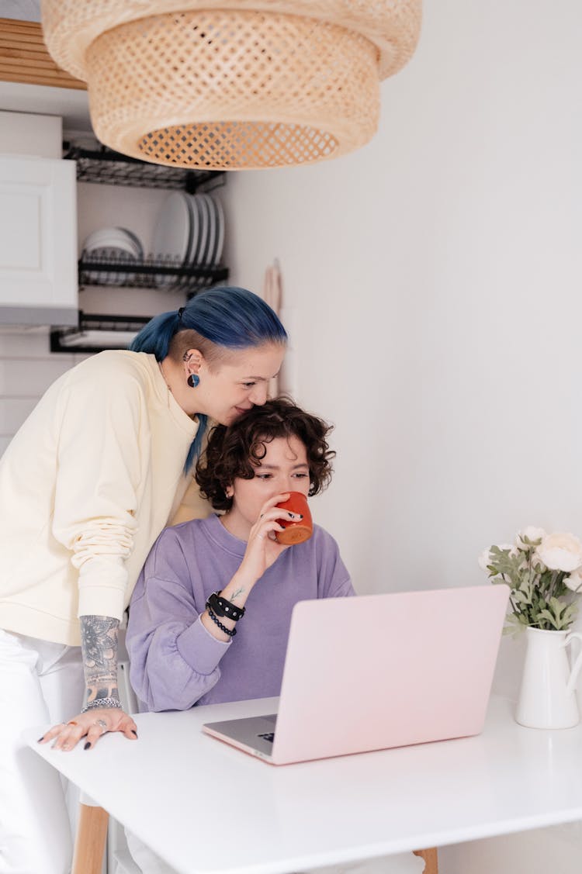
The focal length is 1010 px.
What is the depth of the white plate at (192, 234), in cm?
313.7
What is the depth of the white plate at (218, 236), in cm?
316.2
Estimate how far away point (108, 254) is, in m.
3.13
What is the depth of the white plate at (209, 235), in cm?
314.5
